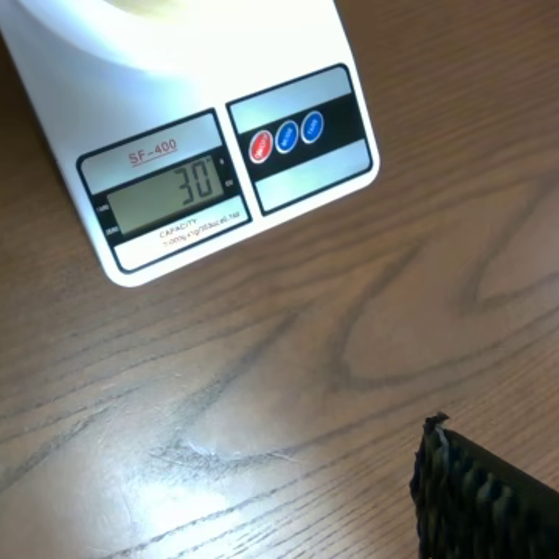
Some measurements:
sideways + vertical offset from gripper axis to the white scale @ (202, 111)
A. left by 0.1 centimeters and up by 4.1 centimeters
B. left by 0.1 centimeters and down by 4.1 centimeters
A.
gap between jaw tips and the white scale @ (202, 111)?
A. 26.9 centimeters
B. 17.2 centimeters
B.
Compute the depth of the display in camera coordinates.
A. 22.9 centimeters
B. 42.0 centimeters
A.
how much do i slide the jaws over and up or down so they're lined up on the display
left by 1.0 centimeters and up by 0.8 centimeters
